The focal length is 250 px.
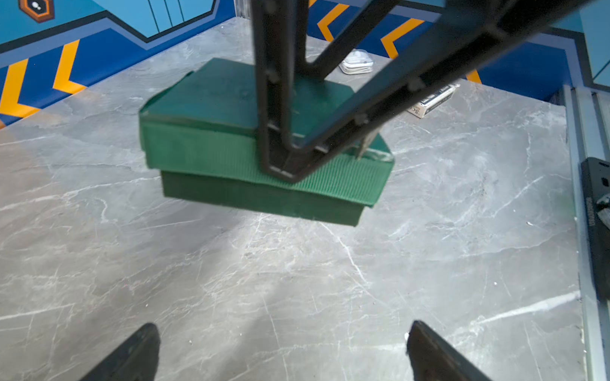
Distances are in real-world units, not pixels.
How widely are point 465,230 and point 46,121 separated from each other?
1.932 ft

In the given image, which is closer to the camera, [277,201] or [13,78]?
[277,201]

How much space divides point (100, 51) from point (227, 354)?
0.555m

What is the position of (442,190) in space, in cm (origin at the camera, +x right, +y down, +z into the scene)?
(16.5, 0.0, 32.3)

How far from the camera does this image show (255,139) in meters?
0.083

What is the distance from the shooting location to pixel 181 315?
0.211 metres

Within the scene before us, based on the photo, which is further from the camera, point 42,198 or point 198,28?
point 198,28

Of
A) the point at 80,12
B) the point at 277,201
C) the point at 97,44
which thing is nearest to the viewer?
the point at 277,201

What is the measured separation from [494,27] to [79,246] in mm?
337

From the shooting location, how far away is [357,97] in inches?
2.78

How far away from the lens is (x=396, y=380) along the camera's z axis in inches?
7.84

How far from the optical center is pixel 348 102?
73mm

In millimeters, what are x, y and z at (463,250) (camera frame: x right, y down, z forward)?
(161, 57, 274)

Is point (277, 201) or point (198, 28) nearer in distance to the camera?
point (277, 201)

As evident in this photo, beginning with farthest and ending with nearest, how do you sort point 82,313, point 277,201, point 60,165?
point 60,165
point 82,313
point 277,201

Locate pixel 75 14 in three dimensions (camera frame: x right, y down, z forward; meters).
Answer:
(-0.391, -0.280, 0.399)

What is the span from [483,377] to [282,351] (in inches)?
6.51

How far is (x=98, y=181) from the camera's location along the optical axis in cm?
29.3

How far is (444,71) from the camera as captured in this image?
2.29 inches

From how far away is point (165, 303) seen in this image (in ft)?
0.709

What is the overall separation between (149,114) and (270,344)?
19.2 cm

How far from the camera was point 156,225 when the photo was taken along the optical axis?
0.263 m

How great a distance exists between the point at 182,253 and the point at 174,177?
0.184 m
